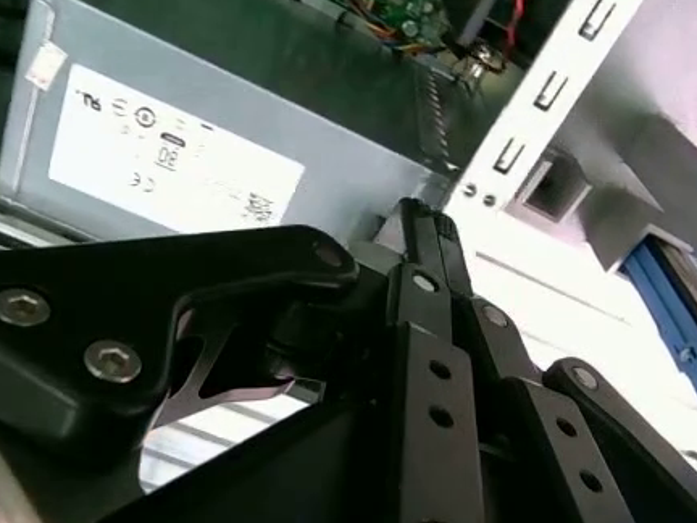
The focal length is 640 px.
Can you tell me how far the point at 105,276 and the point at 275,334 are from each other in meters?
0.03

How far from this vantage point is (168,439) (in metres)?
0.50

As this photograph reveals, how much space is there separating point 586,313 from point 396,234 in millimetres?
311

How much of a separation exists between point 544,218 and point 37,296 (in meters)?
0.29

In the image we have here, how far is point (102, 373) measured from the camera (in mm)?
73

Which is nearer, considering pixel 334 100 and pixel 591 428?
pixel 591 428

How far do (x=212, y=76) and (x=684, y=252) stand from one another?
274 mm

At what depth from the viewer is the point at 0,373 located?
0.07 meters

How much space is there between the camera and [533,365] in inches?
4.57

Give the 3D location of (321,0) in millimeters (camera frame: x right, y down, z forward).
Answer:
(-13, -132, 326)

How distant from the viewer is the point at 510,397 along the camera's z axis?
99 millimetres

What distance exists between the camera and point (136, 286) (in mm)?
88

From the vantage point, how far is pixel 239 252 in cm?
10.5

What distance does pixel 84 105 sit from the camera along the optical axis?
20.7 centimetres

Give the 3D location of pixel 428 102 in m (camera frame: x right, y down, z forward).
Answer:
(0.035, -0.069, 0.278)

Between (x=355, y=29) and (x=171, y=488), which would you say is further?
(x=355, y=29)

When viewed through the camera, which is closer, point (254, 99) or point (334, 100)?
point (254, 99)

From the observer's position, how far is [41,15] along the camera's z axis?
0.634ft

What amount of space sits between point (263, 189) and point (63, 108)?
6.8 centimetres

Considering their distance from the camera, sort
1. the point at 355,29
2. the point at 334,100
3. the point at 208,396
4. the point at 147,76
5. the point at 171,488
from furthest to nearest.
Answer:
1. the point at 355,29
2. the point at 334,100
3. the point at 147,76
4. the point at 208,396
5. the point at 171,488

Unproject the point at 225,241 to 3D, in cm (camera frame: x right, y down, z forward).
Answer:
(-2.0, -0.3, 10.6)

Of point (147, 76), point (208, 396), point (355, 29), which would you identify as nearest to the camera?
point (208, 396)

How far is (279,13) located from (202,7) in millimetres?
54
